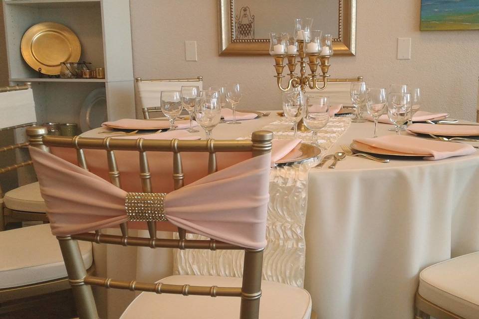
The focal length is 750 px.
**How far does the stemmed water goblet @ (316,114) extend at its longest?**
0.16 metres

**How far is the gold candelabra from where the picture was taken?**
2.75 metres

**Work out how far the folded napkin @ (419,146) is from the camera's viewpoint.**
2.33 metres

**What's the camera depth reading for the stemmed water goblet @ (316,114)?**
2.40 metres

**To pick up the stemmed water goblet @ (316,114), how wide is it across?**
0.08 metres

